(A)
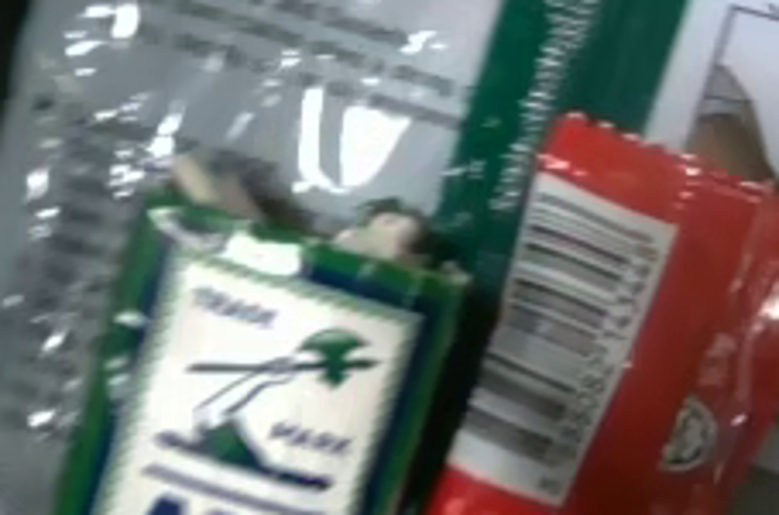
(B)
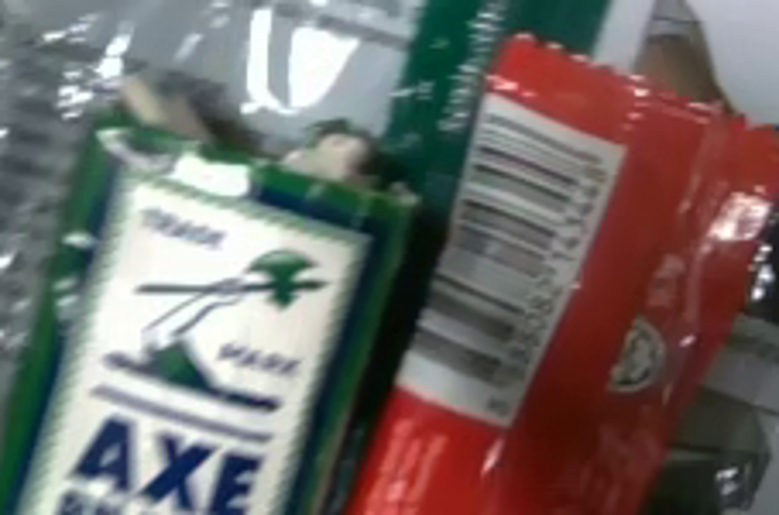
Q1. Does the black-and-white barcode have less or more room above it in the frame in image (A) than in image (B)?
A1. more

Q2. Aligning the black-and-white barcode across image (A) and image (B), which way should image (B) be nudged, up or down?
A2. down

